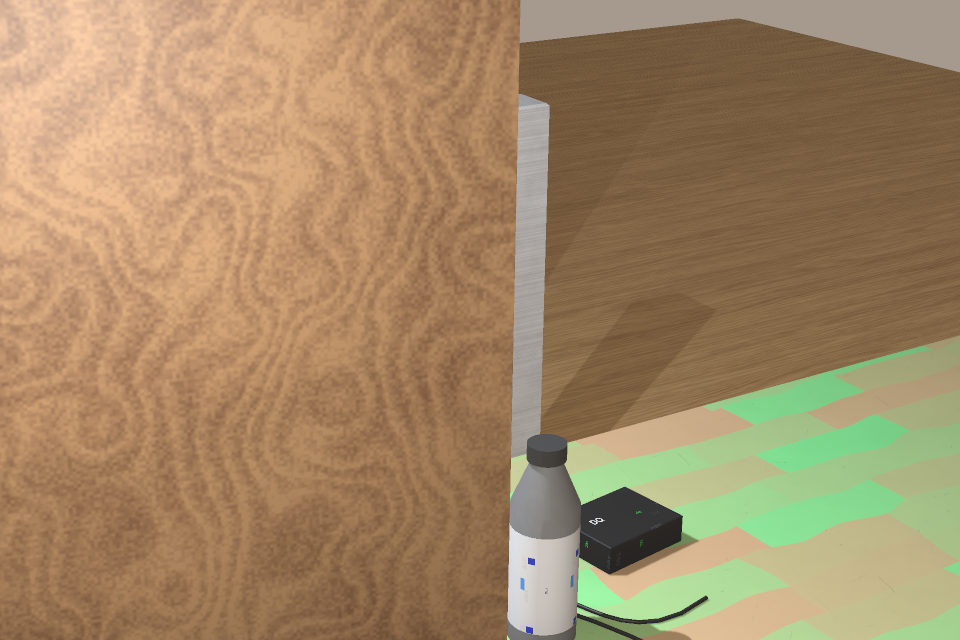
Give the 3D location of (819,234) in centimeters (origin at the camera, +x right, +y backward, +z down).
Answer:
(90.9, -405.3, -22.9)

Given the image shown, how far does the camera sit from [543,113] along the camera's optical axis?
7.710ft

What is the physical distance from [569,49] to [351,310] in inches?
224.40

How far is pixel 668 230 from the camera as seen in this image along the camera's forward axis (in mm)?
4070

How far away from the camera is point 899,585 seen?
49.01 inches

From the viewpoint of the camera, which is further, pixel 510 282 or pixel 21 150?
pixel 510 282

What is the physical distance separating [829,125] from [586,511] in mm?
4093

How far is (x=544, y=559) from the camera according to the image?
112.0 cm

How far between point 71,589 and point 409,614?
17.8 centimetres

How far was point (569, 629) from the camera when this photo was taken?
3.784 ft

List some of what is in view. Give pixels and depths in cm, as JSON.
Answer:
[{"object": "bottle", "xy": [544, 546], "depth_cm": 111.6}]

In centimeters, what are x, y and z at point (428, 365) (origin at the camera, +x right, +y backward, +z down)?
(-2.6, -75.6, 2.3)

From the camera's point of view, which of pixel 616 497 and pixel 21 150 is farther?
pixel 616 497

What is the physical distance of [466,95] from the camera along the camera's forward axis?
0.712 meters

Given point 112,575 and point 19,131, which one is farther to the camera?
point 112,575

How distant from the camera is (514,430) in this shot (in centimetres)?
252.7

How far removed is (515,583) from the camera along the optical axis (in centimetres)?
114.0

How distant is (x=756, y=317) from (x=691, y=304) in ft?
0.526
